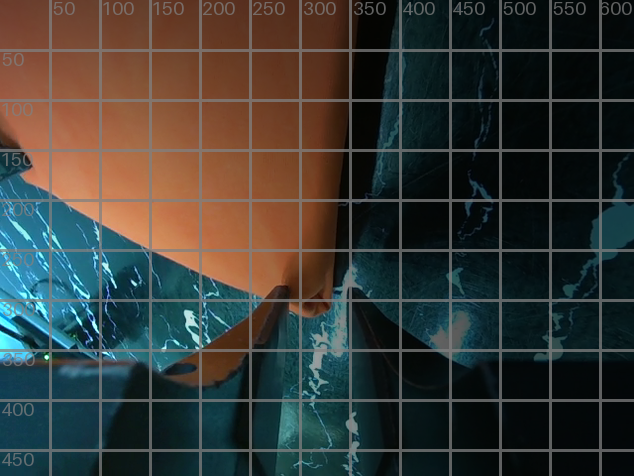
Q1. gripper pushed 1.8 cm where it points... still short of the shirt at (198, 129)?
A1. yes

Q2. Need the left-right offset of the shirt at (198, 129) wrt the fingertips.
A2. left by 4.3 cm

